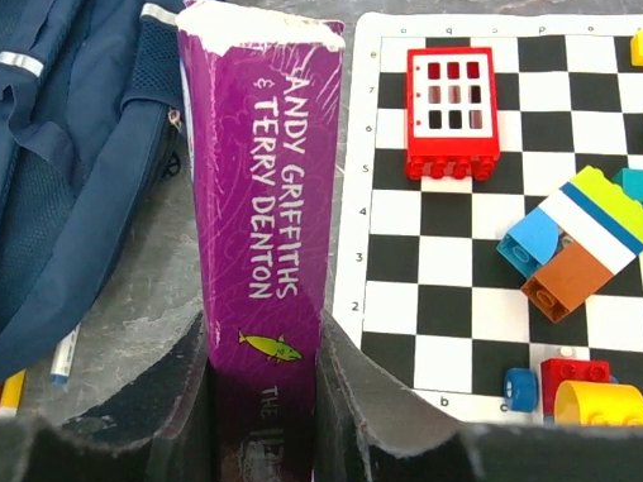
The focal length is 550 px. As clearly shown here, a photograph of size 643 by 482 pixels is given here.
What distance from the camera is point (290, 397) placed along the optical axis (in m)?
0.114

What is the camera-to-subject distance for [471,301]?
0.388 meters

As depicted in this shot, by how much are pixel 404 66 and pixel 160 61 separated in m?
0.202

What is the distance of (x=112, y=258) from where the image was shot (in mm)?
372

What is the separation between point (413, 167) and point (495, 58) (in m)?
0.132

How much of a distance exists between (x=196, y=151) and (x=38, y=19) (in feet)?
1.313

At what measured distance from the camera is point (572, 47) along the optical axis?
1.524 ft

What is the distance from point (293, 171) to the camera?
93 millimetres

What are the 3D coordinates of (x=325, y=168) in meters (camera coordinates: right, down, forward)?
(0.001, -0.012, 0.095)

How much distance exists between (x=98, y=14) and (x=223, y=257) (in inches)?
15.88

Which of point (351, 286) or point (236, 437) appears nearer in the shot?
point (236, 437)

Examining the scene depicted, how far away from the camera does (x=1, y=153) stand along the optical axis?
1.210ft

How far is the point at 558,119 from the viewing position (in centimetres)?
43.9

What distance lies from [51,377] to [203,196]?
1.173 feet

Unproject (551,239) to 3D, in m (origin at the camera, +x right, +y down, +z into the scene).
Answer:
(0.148, 0.000, 0.369)

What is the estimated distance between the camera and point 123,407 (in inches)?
3.11

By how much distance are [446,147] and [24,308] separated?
12.02 inches

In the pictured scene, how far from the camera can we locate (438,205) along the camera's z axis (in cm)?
41.7

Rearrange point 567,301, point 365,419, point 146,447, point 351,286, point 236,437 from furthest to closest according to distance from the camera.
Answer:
1. point 351,286
2. point 567,301
3. point 236,437
4. point 365,419
5. point 146,447

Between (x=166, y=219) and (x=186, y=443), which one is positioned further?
(x=166, y=219)

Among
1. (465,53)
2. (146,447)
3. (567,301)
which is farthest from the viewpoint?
(465,53)

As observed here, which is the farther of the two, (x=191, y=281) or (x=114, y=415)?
(x=191, y=281)

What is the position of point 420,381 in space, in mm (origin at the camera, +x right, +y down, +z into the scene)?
(65, 94, 369)
